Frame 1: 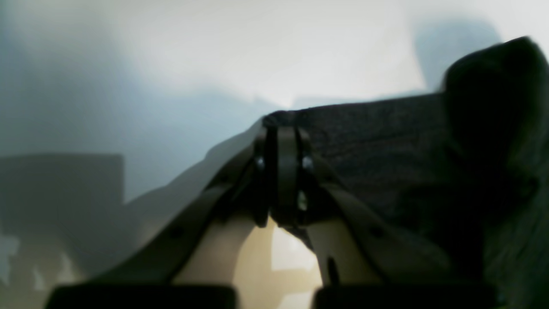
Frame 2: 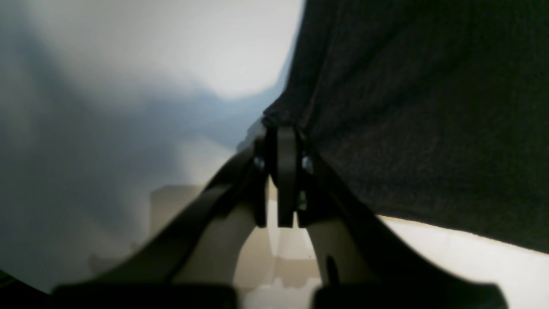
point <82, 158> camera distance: 0.19 m
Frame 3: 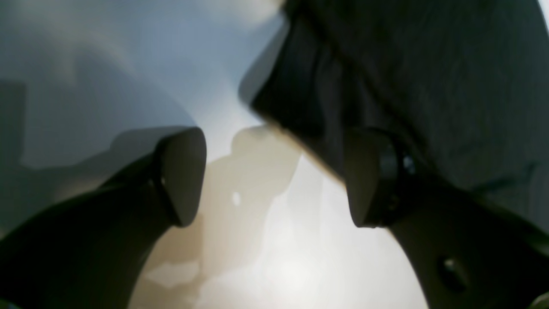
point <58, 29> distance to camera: 0.09 m
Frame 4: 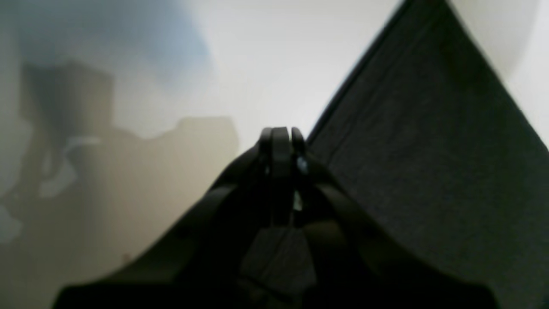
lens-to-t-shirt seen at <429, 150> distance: 0.19 m
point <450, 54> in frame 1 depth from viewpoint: 0.16 m
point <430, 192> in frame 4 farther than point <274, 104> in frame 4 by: 0.04 m
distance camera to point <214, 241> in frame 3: 0.12 m
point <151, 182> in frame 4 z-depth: 0.15 m
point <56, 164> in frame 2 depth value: 0.19 m
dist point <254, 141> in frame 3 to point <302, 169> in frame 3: 0.03 m
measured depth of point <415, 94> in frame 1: 0.15 m
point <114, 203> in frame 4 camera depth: 0.15 m
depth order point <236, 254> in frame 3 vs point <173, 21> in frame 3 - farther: point <236, 254> in frame 3
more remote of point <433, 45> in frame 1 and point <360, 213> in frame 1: point <433, 45> in frame 1
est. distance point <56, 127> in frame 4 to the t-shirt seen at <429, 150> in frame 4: 0.26 m
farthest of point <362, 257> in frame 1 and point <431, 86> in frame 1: point <431, 86> in frame 1
